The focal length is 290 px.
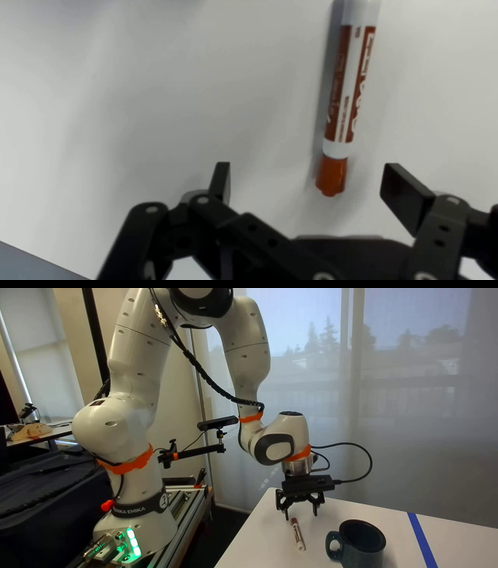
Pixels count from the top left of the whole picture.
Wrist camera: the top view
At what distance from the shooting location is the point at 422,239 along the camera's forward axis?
8.6 centimetres

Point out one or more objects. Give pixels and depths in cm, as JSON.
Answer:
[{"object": "marker", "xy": [347, 86], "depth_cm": 15.8}]

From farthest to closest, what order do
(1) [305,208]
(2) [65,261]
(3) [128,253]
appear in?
(2) [65,261] > (1) [305,208] > (3) [128,253]

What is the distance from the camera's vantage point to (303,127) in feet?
0.587

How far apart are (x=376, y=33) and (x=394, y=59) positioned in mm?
18

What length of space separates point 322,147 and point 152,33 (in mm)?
124

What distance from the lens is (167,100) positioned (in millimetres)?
180

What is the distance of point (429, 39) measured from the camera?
157 mm

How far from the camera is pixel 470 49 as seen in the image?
156 millimetres

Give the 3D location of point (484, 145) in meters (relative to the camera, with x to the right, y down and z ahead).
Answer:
(0.142, 0.003, 0.174)

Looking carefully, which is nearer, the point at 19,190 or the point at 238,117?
the point at 238,117

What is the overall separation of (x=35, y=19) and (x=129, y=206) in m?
0.133

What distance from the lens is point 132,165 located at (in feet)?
0.650

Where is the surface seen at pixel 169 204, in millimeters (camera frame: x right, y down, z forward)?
(-59, 45, 207)

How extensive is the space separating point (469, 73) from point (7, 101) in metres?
0.285

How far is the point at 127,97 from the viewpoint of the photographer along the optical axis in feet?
0.594

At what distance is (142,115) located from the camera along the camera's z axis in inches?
7.27
